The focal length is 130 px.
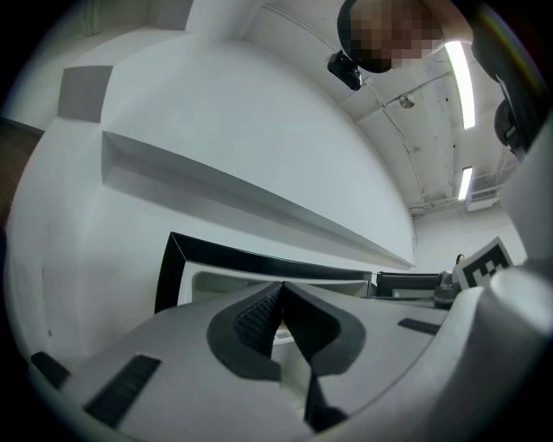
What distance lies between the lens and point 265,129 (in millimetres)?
532

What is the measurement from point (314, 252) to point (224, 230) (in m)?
0.543

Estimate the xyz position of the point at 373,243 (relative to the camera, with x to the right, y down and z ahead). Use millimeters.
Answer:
(823, 209, 964)

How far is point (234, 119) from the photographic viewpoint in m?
0.456

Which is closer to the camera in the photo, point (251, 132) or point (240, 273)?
point (240, 273)

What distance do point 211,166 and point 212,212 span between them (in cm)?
19.8

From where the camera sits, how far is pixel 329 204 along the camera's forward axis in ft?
2.191

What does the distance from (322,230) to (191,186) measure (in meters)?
0.777

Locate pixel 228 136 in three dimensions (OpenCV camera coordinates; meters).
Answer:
(-0.187, -0.316, 0.430)

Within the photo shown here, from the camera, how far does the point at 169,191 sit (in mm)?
423

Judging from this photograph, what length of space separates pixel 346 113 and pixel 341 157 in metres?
1.058

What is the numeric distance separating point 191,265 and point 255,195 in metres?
0.461

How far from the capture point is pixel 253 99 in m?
0.530

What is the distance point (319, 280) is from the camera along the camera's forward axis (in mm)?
186

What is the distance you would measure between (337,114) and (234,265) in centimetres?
163.0

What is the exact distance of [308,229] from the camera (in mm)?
772

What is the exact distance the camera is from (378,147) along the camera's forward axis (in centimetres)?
159.1

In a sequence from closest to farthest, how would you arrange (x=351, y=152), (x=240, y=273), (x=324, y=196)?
1. (x=240, y=273)
2. (x=324, y=196)
3. (x=351, y=152)

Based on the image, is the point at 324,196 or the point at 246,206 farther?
the point at 324,196

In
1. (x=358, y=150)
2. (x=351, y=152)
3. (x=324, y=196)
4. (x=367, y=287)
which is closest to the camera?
(x=367, y=287)

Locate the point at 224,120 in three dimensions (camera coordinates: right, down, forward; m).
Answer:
(-0.216, -0.402, 0.430)

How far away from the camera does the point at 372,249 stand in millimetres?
1156
